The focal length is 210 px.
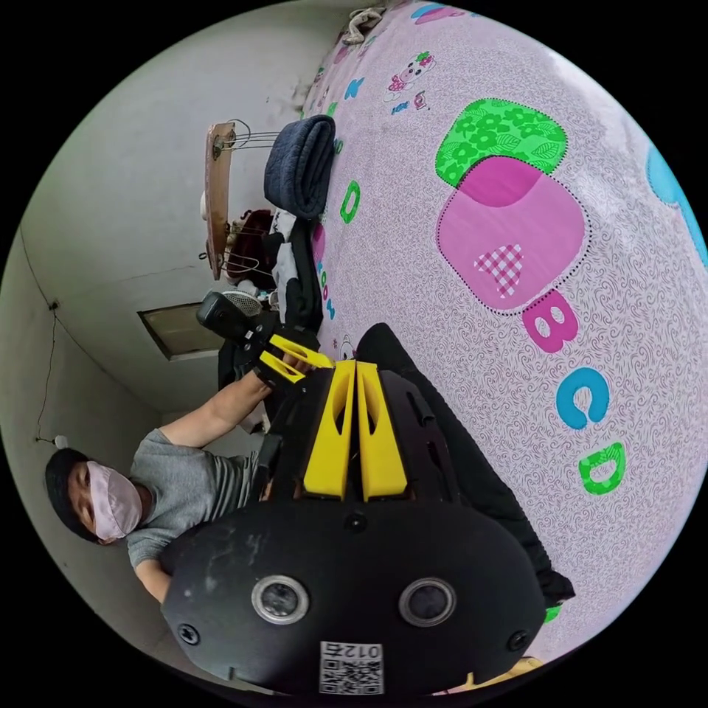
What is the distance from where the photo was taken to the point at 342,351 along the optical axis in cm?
94.6

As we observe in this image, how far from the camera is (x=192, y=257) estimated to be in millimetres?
2573

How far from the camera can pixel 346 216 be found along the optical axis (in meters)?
0.773

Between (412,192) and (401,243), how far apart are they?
15.1cm

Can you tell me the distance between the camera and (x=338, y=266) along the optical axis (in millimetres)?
898

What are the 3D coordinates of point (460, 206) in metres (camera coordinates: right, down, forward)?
(0.222, -0.329, 0.334)

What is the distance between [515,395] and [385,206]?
0.629 metres

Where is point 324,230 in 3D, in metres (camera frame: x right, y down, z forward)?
(-0.175, -0.729, 1.019)

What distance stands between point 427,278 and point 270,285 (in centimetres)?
239.3

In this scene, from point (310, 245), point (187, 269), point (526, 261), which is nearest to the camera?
point (526, 261)

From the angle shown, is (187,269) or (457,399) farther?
(187,269)

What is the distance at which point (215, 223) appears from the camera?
1.401 meters

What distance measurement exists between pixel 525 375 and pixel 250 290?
2472 millimetres

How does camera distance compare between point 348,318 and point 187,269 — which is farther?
point 187,269

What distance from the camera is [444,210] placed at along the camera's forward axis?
371 millimetres

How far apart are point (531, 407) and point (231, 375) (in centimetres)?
187.9

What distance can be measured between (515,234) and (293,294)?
1.118 m

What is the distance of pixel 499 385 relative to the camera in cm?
33.0

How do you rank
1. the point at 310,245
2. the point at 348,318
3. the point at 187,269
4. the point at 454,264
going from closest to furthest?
the point at 454,264 → the point at 348,318 → the point at 310,245 → the point at 187,269

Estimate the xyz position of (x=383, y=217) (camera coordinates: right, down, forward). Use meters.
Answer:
(0.087, -0.455, 0.562)

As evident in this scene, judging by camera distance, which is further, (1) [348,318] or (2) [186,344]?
(2) [186,344]

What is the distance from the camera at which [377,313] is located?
0.664 metres

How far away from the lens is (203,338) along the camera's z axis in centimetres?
435.4
